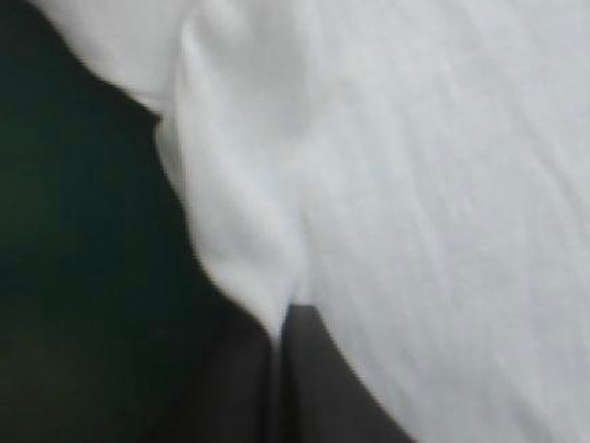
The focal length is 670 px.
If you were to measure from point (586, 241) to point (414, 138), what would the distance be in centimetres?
3.9

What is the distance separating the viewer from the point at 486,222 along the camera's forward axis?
0.416ft

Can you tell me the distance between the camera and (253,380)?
92 mm

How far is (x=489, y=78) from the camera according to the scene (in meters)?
0.126

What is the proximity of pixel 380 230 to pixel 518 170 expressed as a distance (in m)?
0.029

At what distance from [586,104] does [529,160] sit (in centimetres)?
1.6

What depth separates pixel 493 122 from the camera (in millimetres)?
126

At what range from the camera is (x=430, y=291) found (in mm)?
124

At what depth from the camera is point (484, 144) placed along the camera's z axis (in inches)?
4.98

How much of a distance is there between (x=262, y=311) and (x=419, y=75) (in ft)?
0.168

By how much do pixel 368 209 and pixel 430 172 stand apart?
0.046ft

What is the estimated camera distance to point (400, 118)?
122mm

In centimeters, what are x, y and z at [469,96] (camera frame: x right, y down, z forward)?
(3.2, -2.3, 12.5)

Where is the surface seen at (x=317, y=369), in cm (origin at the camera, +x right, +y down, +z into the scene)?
(0.3, 2.0, 9.4)

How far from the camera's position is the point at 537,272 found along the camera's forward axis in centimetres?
12.9

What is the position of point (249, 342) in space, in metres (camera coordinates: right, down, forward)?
(-0.007, 0.018, 0.102)

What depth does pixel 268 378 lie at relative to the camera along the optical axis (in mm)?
103
